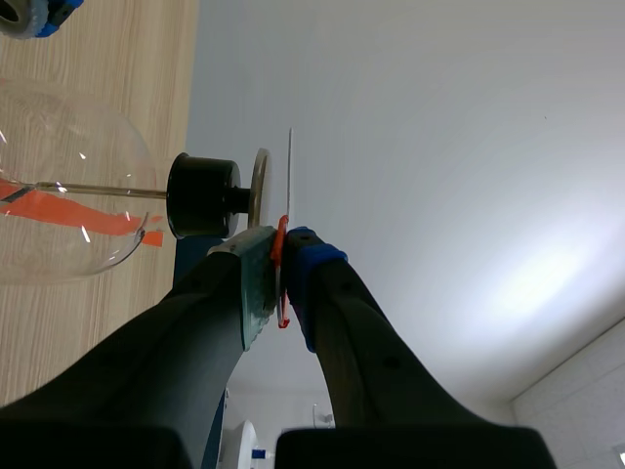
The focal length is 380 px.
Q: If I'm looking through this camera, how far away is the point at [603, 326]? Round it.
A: The distance from the camera to the point at [603, 326] is 1.88 meters.
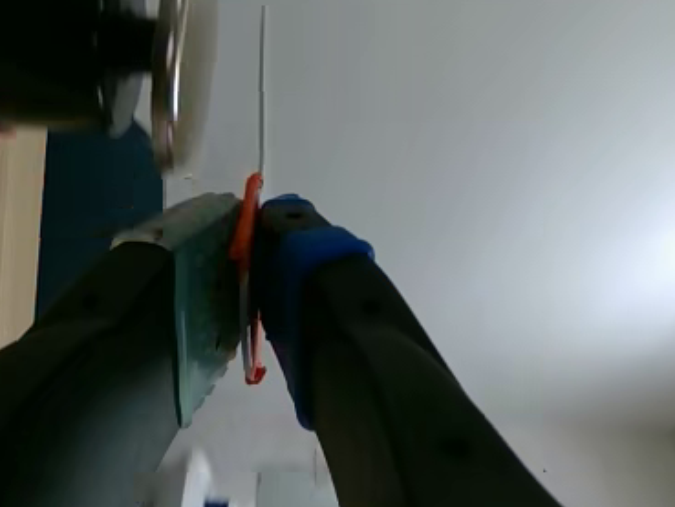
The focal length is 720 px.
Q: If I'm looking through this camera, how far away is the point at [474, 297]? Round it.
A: The distance from the camera to the point at [474, 297] is 2.01 meters.
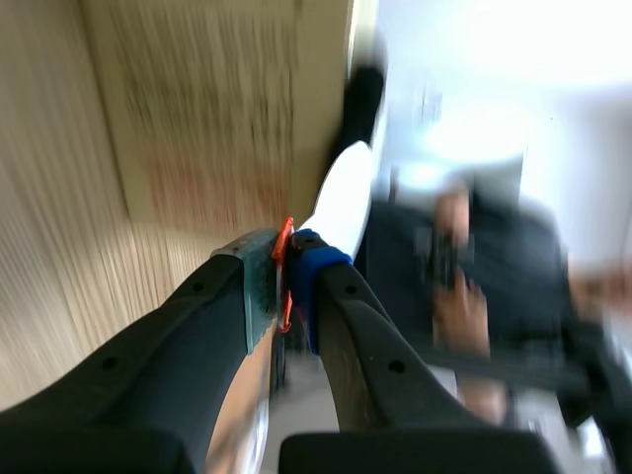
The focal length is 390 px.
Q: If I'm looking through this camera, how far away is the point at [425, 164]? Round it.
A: The distance from the camera to the point at [425, 164] is 2.76 meters.
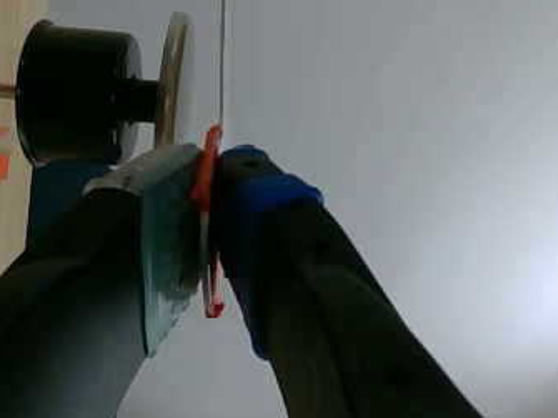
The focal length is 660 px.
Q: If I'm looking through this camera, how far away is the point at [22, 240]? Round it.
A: The distance from the camera to the point at [22, 240] is 0.54 meters.
